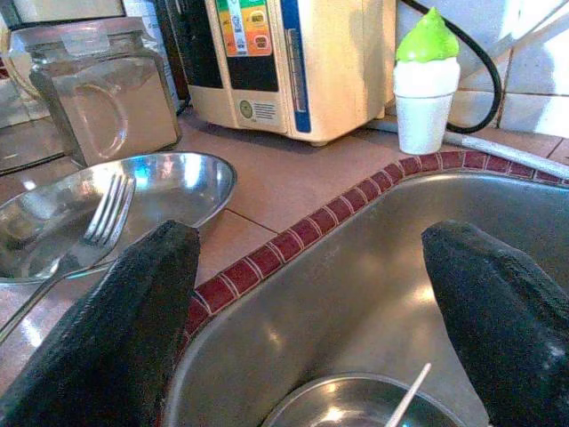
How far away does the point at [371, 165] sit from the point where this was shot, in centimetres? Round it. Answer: 32 centimetres
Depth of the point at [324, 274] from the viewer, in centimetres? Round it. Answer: 26 centimetres
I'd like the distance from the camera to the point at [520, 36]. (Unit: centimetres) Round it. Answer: 31 centimetres
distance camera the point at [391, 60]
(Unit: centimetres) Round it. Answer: 39 centimetres
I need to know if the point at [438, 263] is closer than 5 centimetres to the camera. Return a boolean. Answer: false
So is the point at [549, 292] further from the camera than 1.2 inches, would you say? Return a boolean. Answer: true
